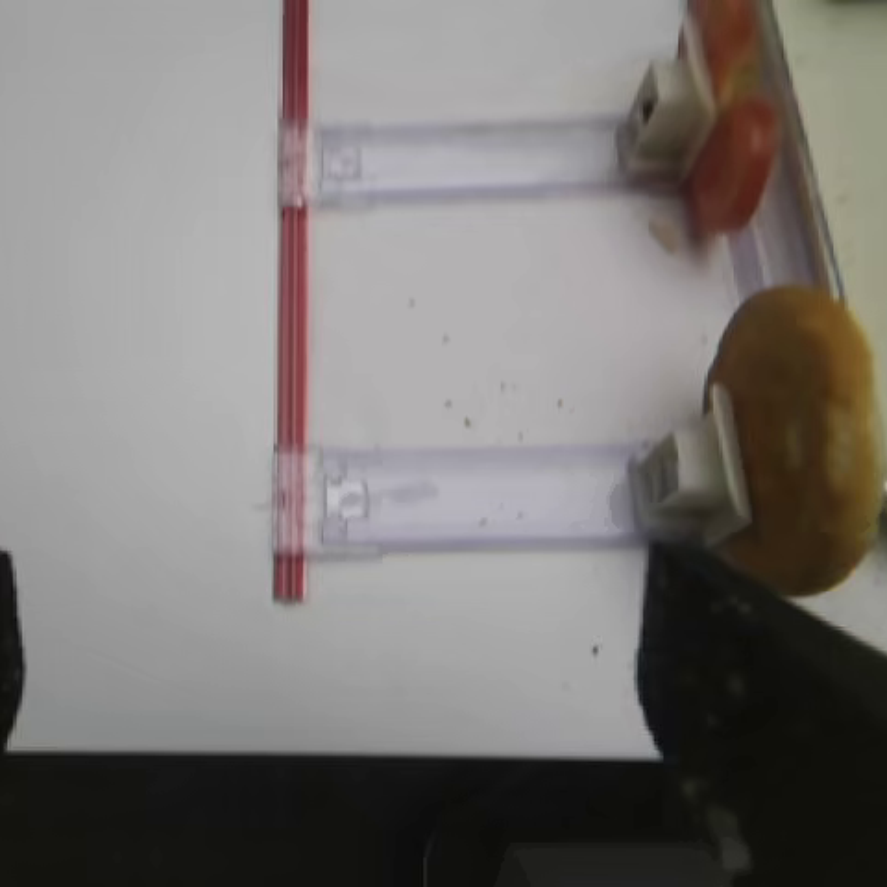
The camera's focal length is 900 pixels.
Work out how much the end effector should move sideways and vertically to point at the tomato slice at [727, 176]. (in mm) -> Right: 132 millimetres / up: 30 millimetres.
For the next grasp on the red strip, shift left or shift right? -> Left.
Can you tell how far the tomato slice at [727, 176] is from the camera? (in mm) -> 297 millimetres.
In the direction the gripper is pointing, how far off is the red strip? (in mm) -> 241 millimetres.
